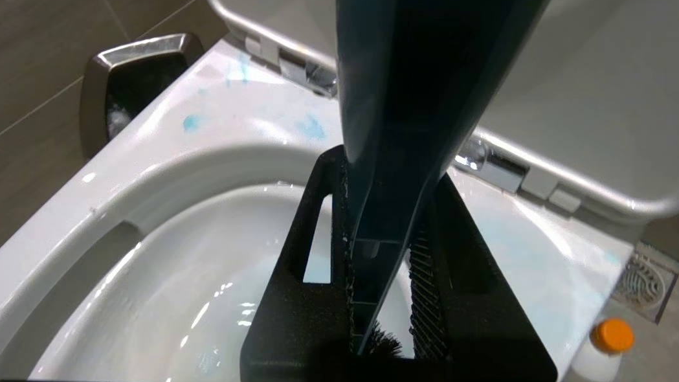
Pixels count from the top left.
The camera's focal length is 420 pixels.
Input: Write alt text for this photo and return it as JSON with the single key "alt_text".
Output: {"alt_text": "View from above of a black gripper holding a dark handle over an open white toilet with blue smears on its rim."}
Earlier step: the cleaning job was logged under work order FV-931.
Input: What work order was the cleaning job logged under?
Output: The cleaning job was logged under work order FV-931.
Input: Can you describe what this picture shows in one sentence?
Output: A black gripper holds a long dark handle over a white toilet with its lid raised, and blue smears mark the rim.
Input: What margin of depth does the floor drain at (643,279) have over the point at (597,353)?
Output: Approx. 264 mm
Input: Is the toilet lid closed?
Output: No, the lid is raised.
